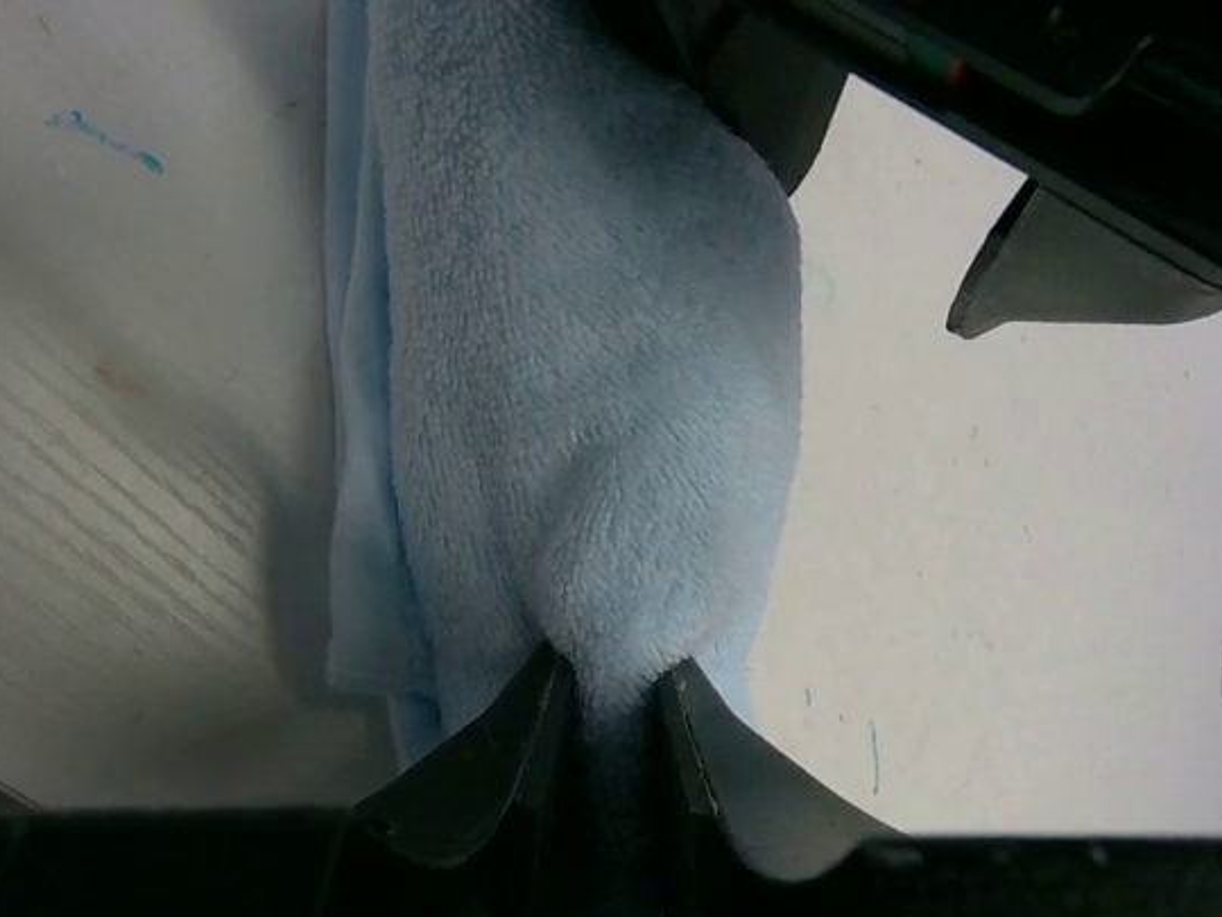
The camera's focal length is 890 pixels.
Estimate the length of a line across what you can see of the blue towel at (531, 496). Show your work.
Physical span ≈ 7.7 cm
Endpoints: (338, 496), (786, 496)
Span in pixels = 786 - 338 = 448 px
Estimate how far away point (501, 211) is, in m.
0.134
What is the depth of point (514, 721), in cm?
10.6
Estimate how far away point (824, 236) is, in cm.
27.1
